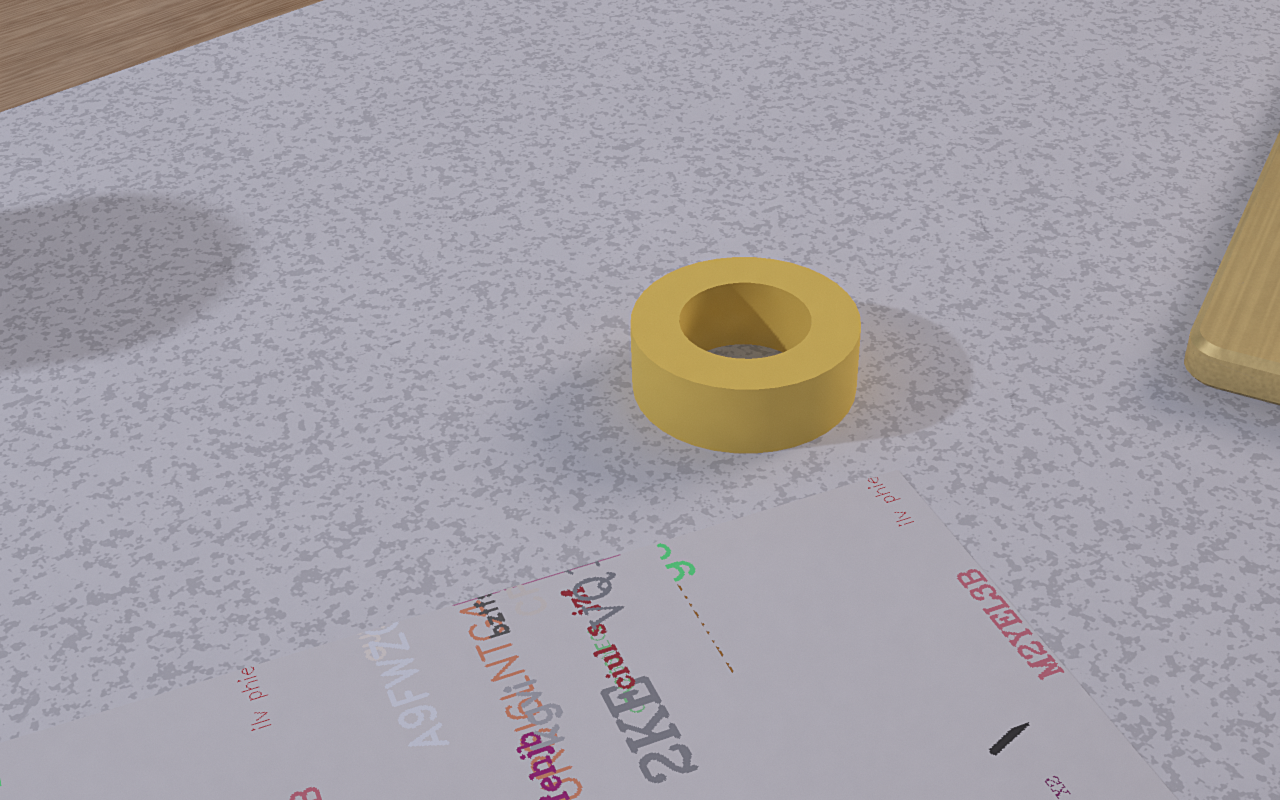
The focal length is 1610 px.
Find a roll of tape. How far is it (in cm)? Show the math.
Position in the image: (745, 389)
Edge pixels: (631, 355), (858, 355)
Size in pixels = 858 - 631 = 227 px
True size ≈ 5.3 cm
Distance = focal length * true size / size in pixels = 1610 * 5.3 / 227 = 37.6 cm
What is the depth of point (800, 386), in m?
0.369
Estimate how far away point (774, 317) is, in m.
0.405
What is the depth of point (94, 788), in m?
0.305
